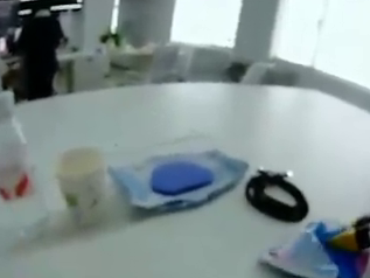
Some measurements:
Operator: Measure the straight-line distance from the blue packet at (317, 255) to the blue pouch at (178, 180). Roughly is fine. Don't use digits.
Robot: Two hundred twenty-eight millimetres
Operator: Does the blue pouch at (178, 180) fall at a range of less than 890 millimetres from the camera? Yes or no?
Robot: Yes
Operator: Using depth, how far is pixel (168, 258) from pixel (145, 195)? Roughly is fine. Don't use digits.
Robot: One hundred nine millimetres
